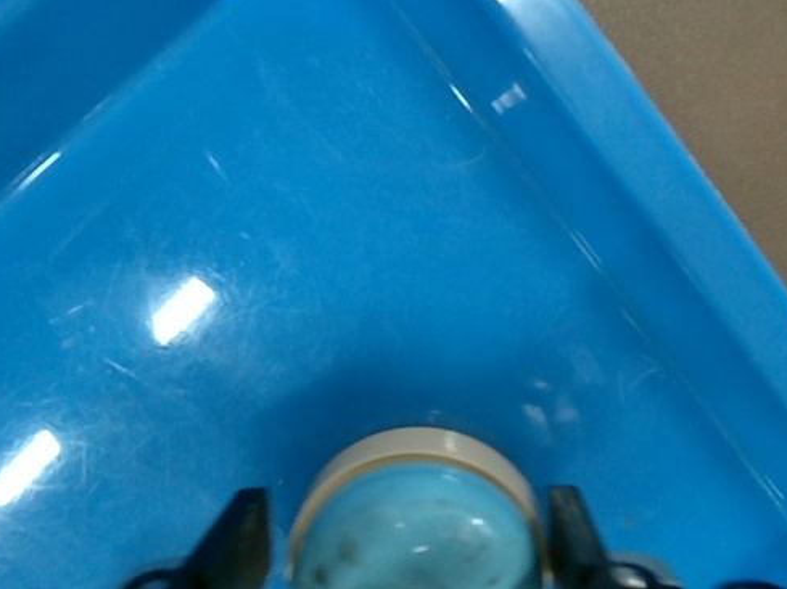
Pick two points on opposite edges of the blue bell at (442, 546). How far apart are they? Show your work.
True size ≈ 5.6 cm
Opposite edges: (288, 546), (546, 546)
Size in pixels = 546 − 288 = 258 px
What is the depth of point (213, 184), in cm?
14.7
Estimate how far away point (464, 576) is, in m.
0.121
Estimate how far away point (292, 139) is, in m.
0.146
